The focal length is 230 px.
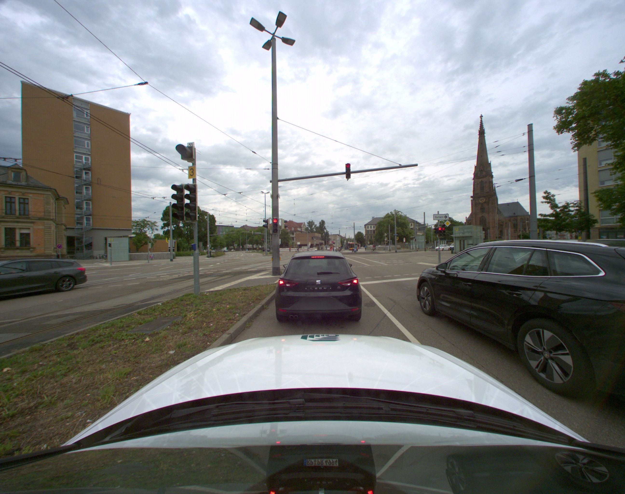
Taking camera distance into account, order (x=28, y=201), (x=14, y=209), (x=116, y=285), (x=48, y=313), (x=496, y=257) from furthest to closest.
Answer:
(x=14, y=209)
(x=28, y=201)
(x=116, y=285)
(x=48, y=313)
(x=496, y=257)

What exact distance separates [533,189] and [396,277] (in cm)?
1446

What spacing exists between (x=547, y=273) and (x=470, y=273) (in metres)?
1.17

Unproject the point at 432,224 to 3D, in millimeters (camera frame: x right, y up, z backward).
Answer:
(24654, 4355, -49957)

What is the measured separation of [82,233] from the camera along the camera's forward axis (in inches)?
2136

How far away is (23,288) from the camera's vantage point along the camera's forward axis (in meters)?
8.80

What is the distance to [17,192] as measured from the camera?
31669 millimetres

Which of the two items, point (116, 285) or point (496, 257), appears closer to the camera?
point (496, 257)

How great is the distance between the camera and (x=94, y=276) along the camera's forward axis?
11217 mm

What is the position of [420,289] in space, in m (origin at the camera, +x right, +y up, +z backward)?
(2.45, -1.02, -5.51)

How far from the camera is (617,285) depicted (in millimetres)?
2010

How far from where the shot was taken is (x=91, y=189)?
56858mm

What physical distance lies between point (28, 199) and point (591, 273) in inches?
2071

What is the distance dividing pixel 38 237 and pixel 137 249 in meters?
31.5

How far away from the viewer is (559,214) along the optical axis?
64.6 ft

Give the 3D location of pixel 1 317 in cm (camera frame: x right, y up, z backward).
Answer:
(-790, -177, -585)

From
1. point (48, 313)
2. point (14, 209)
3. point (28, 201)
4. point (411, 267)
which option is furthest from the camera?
point (14, 209)

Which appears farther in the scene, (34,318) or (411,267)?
(411,267)

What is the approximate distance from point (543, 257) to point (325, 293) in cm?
303

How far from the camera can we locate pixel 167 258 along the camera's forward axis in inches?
1920

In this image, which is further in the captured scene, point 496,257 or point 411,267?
point 411,267

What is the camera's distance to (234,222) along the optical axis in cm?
3339

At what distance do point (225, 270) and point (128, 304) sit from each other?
467 inches
